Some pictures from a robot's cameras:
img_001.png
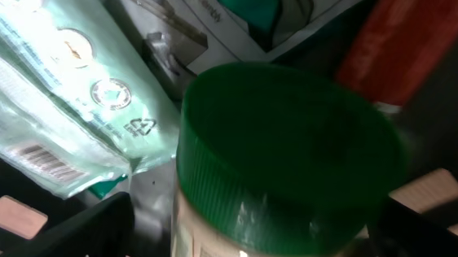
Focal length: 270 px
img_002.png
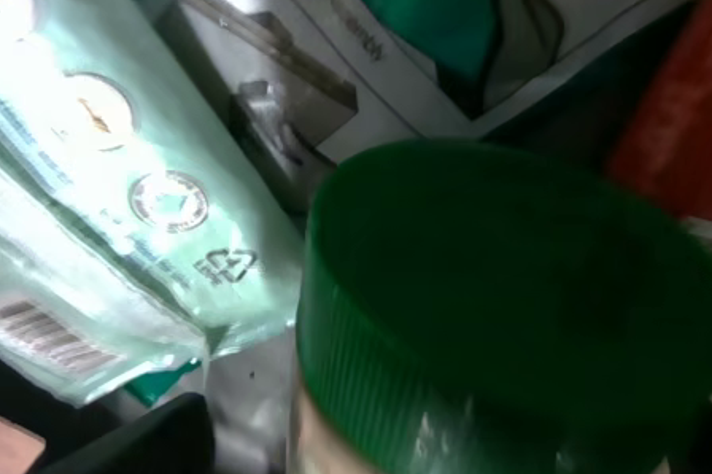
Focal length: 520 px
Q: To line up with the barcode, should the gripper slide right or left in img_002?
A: Left.
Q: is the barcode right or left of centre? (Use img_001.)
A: Left.
